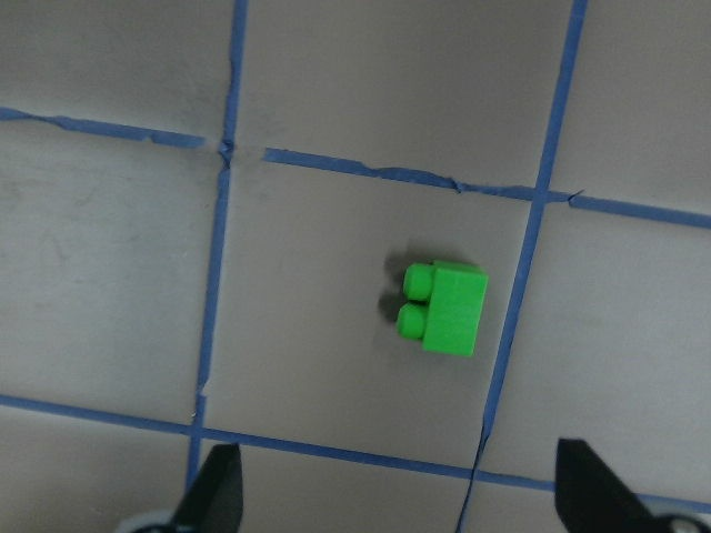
What depth does the camera see point (510,283) at? No need to be exact.
0.41 meters
What's the camera's distance to point (48,464)? No need to be exact.
0.46 meters
What's the z-distance of point (14,179) from the camera? No need to be exact.
0.40 meters
Is point (556,385) nearer than 0.2 meters to the camera or not?
no
I'd like the distance from the camera to point (437,211). No need to be exact.
0.39 meters
Report the depth value at point (484,49). No need to be exact.
0.37 meters
Check whether the distance from the camera to point (472,94) is below 0.2 meters.
no
Please compute the straight-line distance between point (14,179) and point (437,211). No need to be exact.
0.33 meters
